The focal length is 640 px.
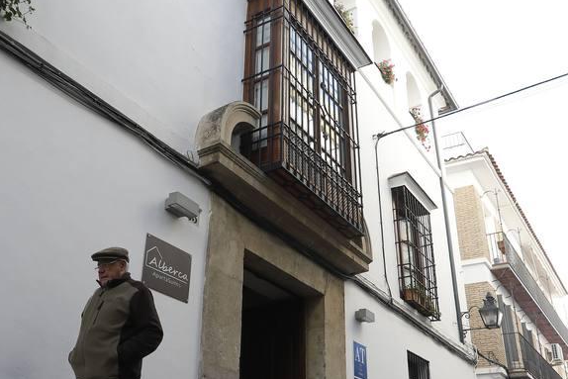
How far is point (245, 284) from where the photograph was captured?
744 cm

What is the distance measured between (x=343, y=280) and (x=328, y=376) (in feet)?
4.72

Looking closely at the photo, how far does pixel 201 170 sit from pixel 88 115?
54.4 inches

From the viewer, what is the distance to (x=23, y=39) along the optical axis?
456 centimetres

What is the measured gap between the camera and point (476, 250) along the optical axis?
15.7m

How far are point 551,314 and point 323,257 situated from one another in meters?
16.0

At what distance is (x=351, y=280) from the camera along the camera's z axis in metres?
8.41

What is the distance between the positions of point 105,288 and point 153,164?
1932 millimetres

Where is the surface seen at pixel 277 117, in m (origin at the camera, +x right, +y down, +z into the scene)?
(-0.08, -0.76, 6.95)

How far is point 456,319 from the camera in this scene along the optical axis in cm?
1229

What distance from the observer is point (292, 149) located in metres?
6.89

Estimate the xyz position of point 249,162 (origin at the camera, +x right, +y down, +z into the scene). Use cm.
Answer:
(-35, -25, 633)

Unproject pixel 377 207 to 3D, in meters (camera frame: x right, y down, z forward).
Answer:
(1.45, 0.30, 10.23)

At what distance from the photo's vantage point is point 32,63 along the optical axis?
179 inches

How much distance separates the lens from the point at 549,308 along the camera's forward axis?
21.2 metres

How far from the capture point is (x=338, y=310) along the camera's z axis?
25.8 ft
